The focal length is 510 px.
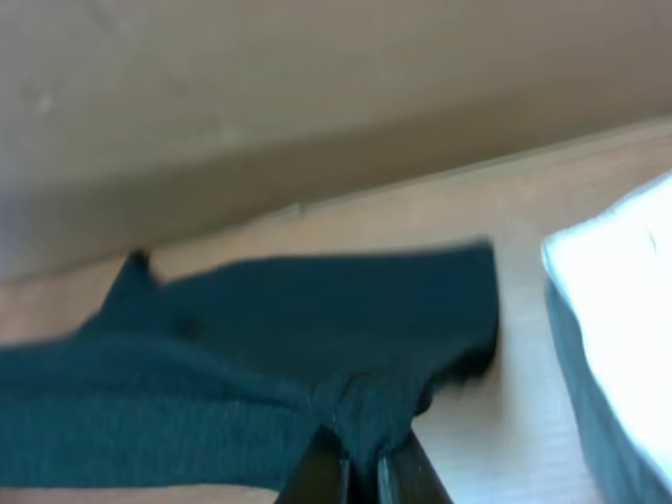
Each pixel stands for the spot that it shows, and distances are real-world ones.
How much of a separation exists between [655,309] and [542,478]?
0.167m

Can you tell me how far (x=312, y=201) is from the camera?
1.925ft

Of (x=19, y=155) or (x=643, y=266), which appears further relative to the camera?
(x=19, y=155)

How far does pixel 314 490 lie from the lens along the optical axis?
6.3 cm

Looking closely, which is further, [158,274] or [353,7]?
[158,274]

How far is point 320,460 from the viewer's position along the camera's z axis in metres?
0.071

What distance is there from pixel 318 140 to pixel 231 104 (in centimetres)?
9.1

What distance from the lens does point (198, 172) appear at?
1.721 ft

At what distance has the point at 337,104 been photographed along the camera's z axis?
446 millimetres

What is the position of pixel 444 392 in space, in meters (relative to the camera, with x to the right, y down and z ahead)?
(0.098, 0.126, 0.452)

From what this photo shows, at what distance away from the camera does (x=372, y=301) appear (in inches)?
19.73

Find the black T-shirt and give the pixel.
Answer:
(259, 362)

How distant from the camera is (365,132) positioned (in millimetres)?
484

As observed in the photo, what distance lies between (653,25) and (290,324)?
41.3 centimetres

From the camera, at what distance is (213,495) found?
496 mm

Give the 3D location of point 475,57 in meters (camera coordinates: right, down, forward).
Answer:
(0.113, -0.158, 0.405)

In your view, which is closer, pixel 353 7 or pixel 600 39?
pixel 353 7

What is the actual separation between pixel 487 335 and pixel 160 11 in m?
0.363
